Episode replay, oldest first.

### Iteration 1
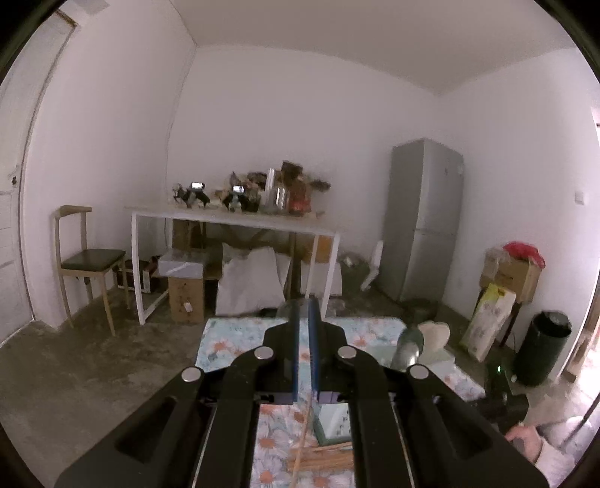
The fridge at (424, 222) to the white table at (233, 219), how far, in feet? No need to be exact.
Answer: Somewhere around 6 feet.
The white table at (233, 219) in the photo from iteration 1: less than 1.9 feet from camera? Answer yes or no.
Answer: no
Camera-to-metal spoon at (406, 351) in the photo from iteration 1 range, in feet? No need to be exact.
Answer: Somewhere near 1 foot.

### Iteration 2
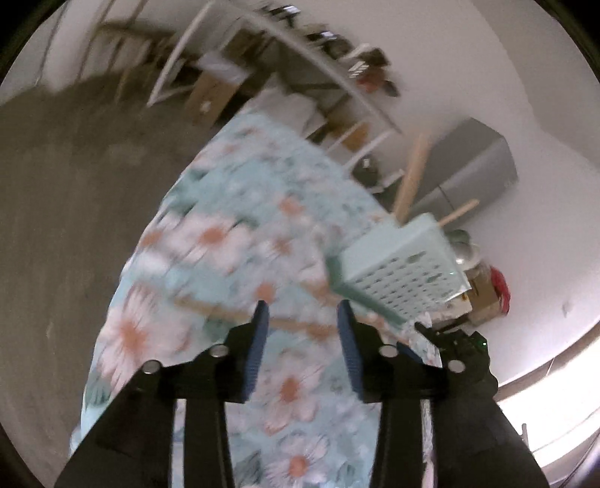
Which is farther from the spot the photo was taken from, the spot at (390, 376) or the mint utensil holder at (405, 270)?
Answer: I think the mint utensil holder at (405, 270).

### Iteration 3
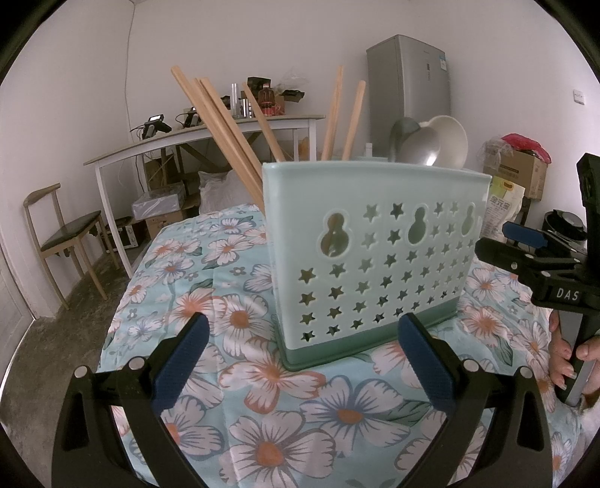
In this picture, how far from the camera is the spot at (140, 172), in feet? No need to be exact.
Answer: 4 feet.

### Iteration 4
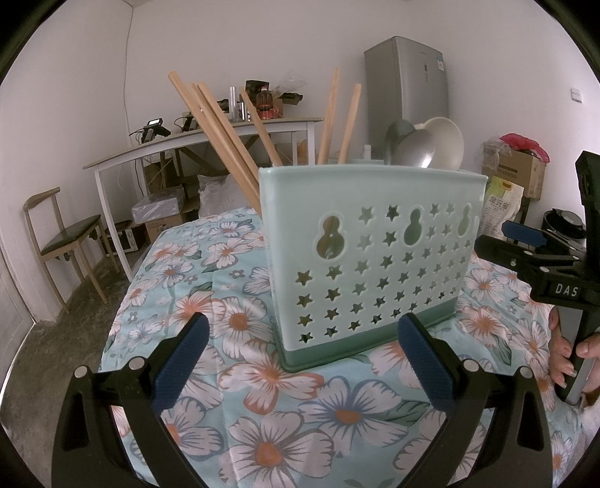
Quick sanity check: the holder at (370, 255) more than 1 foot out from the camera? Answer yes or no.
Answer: no
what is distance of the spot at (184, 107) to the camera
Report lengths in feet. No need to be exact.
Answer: I'd say 5 feet.
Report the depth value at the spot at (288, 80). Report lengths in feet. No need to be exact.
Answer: That's 5 feet.
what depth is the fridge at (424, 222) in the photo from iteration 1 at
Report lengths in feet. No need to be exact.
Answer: Maybe 6 feet.
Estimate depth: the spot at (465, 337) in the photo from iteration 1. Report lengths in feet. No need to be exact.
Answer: Somewhere near 4 feet.
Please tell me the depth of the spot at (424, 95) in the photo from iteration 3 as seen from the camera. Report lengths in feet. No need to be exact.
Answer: Depth: 5 feet.
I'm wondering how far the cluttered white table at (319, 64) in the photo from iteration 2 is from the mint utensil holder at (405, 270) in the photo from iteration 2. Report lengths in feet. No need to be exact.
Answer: roughly 3 feet
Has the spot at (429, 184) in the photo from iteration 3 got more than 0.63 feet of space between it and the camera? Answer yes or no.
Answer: no
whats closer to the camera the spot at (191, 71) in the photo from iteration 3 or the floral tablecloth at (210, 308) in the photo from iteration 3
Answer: the floral tablecloth at (210, 308) in the photo from iteration 3
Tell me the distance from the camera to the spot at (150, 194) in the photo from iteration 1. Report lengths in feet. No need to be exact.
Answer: I'd say 6 feet.
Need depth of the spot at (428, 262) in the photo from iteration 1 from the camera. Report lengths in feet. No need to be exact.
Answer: Close to 7 feet.
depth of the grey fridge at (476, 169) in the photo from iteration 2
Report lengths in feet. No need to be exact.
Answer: Around 5 feet.
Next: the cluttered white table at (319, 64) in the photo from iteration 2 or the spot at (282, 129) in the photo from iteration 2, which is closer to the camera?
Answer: Going with the spot at (282, 129) in the photo from iteration 2.
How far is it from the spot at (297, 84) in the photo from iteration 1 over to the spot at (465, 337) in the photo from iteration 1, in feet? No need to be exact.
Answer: 10 feet or so.
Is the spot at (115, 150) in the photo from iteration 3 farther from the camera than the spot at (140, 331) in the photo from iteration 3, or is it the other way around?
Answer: Looks like the spot at (115, 150) in the photo from iteration 3.
